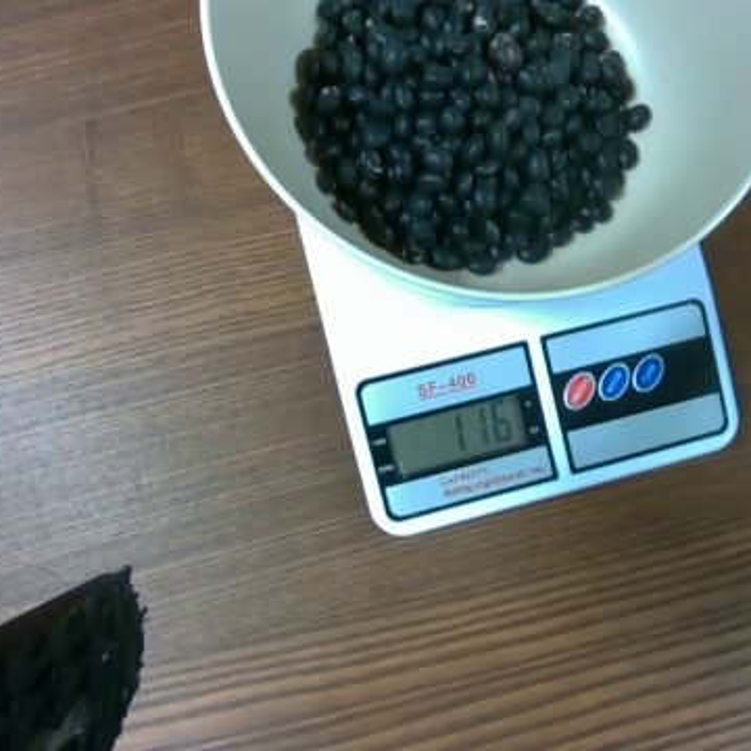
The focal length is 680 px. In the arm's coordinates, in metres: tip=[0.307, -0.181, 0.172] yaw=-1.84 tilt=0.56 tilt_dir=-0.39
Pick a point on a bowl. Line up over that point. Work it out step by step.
Bowl: at (708, 51)
Spot straight below the gripper: (435, 508)
Offset right in the image ≈ 0.088 m
Offset up in the image ≈ 0.158 m
Image right, in the arm's axes = (cos(yaw), sin(yaw)) = (cos(-1.84), sin(-1.84)) = (-0.266, -0.964)
Image up, in the arm's axes = (-sin(yaw), cos(yaw)) = (0.964, -0.266)
Move = offset right × image right + offset up × image up = 0.088 × (-0.266, -0.964) + 0.158 × (0.964, -0.266) = (0.129, -0.127) m
Target = tip + move = (0.307, -0.181) + (0.129, -0.127) = (0.436, -0.308) m
Length of the move = √(0.129² + (-0.127)²) = 0.181 m
Lined up before moving (within 0.02 m)? 0.181 ≥ 0.02, so no
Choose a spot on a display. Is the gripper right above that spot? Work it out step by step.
Display: at (466, 434)
Spot straight below the gripper: (435, 508)
Offset right in the image ≈ 0.012 m
Offset up in the image ≈ 0.028 m
Image right, in the arm's axes = (cos(yaw), sin(yaw)) = (cos(-1.84), sin(-1.84)) = (-0.266, -0.964)
Image up, in the arm's axes = (-sin(yaw), cos(yaw)) = (0.964, -0.266)
Move = offset right × image right + offset up × image up = 0.012 × (-0.266, -0.964) + 0.028 × (0.964, -0.266) = (0.024, -0.019) m
Target = tip + move = (0.307, -0.181) + (0.024, -0.019) = (0.331, -0.200) m
Length of the move = √(0.024² + (-0.019)²) = 0.031 m
Lined up (within 0.02 m)? 0.031 ≥ 0.02, so no
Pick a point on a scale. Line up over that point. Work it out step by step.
Scale: at (522, 403)
Spot straight below the gripper: (435, 508)
Offset right in the image ≈ 0.033 m
Offset up in the image ≈ 0.040 m
Image right, in the arm's axes = (cos(yaw), sin(yaw)) = (cos(-1.84), sin(-1.84)) = (-0.266, -0.964)
Image up, in the arm's axes = (-sin(yaw), cos(yaw)) = (0.964, -0.266)
Move = offset right × image right + offset up × image up = 0.033 × (-0.266, -0.964) + 0.040 × (0.964, -0.266) = (0.030, -0.042) m
Target = tip + move = (0.307, -0.181) + (0.030, -0.042) = (0.337, -0.223) m
Length of the move = √(0.030² + (-0.042)²) = 0.052 m
Lined up before moving (within 0.02 m)? 0.052 ≥ 0.02, so no
